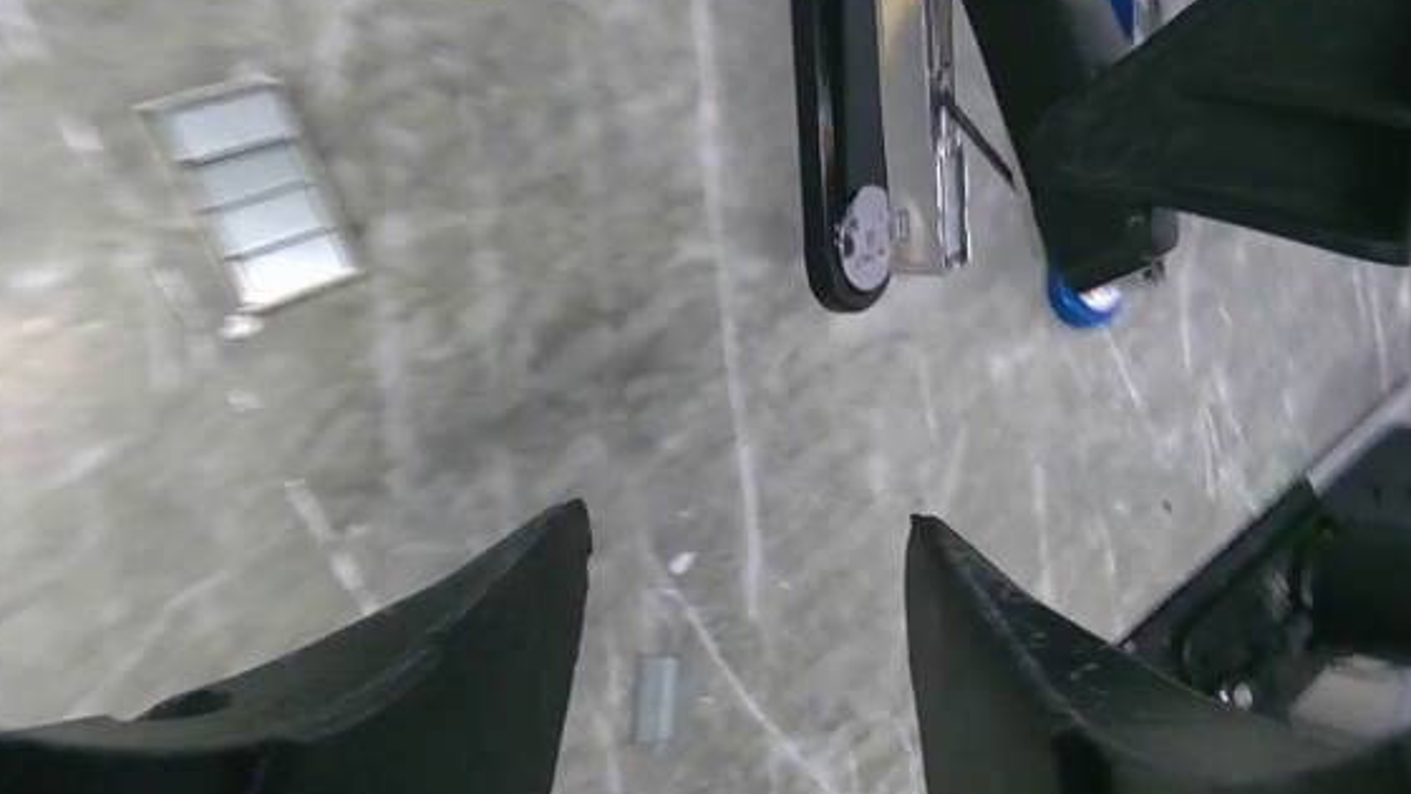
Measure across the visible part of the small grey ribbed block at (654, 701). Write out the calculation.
Physical span: about 2.7 cm
Edge pixels: (653, 742), (657, 657)
Span in the image = sqrt((657 - 653)^2 + (742 - 657)^2) = 85 px
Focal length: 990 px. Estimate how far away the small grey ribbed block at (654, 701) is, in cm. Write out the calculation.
Distance = focal length * physical span / span in the image = 990 * 2.7 / 85 = 31.4 cm
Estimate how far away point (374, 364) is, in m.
0.271
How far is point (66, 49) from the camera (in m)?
0.237
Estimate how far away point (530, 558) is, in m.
0.117
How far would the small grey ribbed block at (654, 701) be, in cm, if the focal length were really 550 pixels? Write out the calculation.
Distance = focal length * physical span / span in the image = 550 * 2.7 / 85 = 17.5 cm
